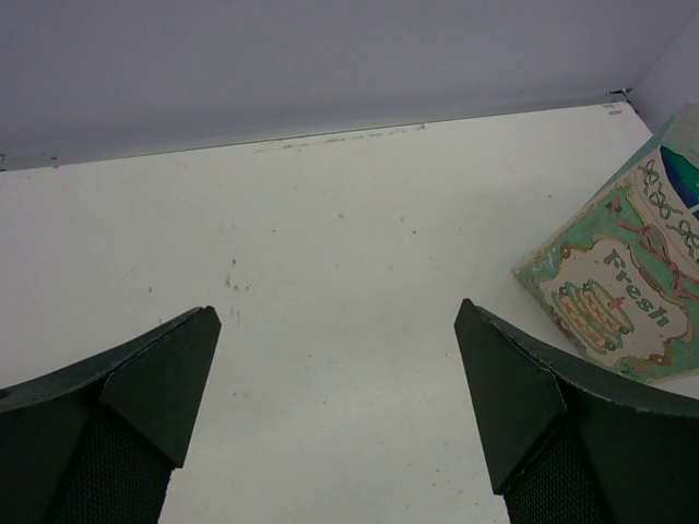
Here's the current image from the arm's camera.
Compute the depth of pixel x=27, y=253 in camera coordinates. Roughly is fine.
About 53 centimeters.
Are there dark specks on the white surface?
Yes, several small ones.
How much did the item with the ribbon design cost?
The photo can't tell me what it cost.
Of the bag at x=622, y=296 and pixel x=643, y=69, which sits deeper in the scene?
Pixel x=643, y=69.
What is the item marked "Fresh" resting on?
It is resting on the white surface, near its right side.
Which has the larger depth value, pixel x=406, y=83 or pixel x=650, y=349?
Pixel x=406, y=83.
